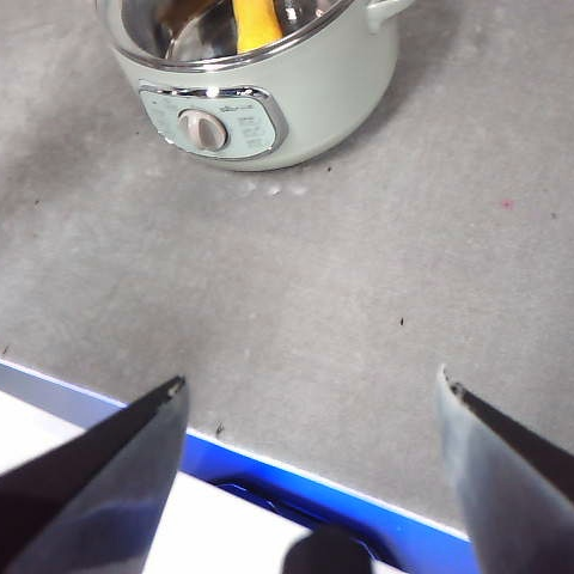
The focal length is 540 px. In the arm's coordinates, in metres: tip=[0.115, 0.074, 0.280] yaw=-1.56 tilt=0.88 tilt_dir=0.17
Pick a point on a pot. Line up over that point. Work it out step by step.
Pot: at (251, 83)
Where the gripper would land: (393, 520)
Offset right in the image ~ -0.077 m
Offset up in the image ~ 0.280 m
Image right, in the arm's axes = (cos(yaw), sin(yaw)) = (cos(-1.56), sin(-1.56)) = (0.011, -1.000)
Image up, in the arm's axes = (-sin(yaw), cos(yaw)) = (1.000, 0.011)
Move = offset right * image right + offset up * image up = -0.077 * (0.011, -1.000) + 0.280 * (1.000, 0.011) = (0.279, 0.080) m
New position = tip + move = (0.115, 0.074) + (0.279, 0.080) = (0.394, 0.154) m
Distance to move = sqrt(0.279**2 + 0.080**2) = 0.290 m
Lined up before moving (within 0.02 m)? 0.290 >= 0.02, so no
